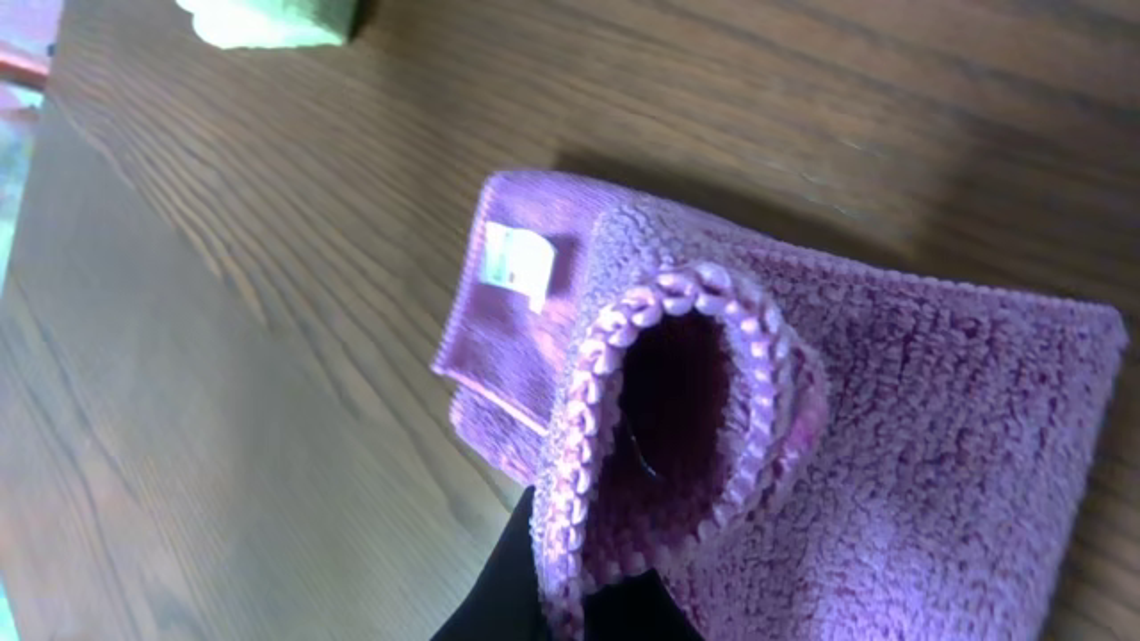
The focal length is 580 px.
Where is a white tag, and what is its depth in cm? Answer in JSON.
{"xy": [517, 250], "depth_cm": 17.8}
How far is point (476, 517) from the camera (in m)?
0.220
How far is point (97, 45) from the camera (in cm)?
49.6
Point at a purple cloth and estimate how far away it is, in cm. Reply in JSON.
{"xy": [722, 462], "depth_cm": 7.8}
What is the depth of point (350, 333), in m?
0.271
